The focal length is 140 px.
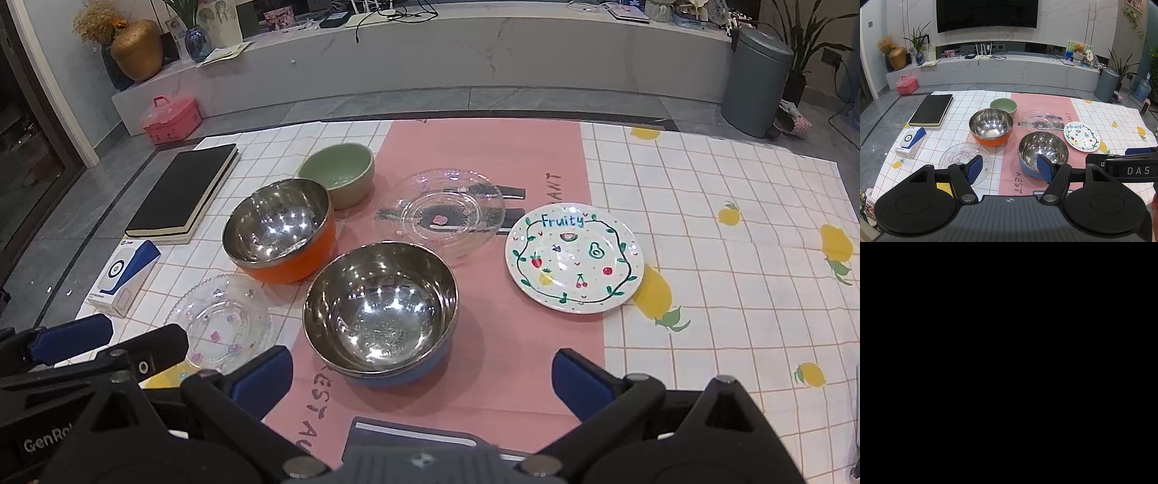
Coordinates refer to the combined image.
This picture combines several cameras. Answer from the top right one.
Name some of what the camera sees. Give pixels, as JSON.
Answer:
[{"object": "clear glass plate", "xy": [964, 158]}]

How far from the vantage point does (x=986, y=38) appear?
1466 millimetres

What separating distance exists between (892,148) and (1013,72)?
142.5cm

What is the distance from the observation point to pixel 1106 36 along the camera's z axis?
126.8 cm

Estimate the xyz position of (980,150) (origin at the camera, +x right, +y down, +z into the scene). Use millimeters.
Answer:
(-82, 75, 390)

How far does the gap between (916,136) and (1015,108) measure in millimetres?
360

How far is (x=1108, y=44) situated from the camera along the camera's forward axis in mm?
1338

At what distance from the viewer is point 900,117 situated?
3.676 feet

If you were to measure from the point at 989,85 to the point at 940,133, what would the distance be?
1246mm

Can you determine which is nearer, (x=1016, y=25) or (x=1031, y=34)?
(x=1016, y=25)

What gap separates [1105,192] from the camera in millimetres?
54

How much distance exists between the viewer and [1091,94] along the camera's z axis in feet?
5.154

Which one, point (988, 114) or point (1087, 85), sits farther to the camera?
point (1087, 85)

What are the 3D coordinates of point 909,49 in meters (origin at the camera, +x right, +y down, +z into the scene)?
(-1.462, -1.105, 1.415)

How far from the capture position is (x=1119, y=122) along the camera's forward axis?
0.517m

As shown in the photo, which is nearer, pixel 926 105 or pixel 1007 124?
pixel 1007 124

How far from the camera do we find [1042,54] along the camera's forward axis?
161.8 cm

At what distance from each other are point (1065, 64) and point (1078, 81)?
0.279 meters
